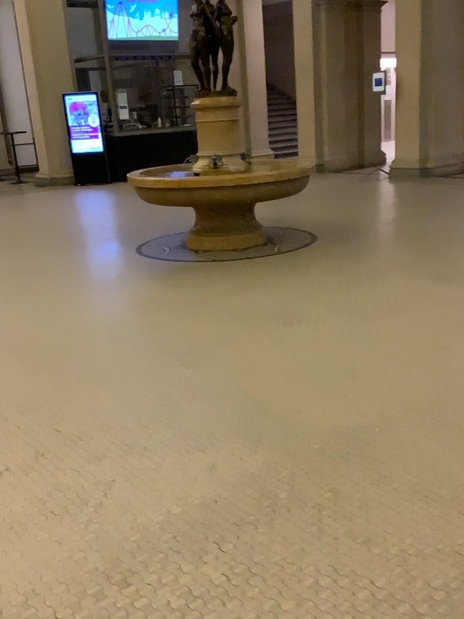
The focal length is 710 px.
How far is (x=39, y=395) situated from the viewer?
381 cm

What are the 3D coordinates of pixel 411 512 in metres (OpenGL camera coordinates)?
(0.63, -0.72, -2.48)

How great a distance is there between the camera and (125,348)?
4.46 meters

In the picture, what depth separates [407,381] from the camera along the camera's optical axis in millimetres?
3630

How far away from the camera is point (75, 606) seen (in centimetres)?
213

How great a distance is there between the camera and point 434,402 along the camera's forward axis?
337 centimetres

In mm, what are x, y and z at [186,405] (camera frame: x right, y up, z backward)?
(-226, -479, -3546)

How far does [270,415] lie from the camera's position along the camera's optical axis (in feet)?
11.0

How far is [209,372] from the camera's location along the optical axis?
13.0 feet

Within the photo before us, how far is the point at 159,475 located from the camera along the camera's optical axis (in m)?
2.87

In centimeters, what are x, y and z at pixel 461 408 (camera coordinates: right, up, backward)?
(107, -46, -327)

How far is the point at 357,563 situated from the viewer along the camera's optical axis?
2.23 metres

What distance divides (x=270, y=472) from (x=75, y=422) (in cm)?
110

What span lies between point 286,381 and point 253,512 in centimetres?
126
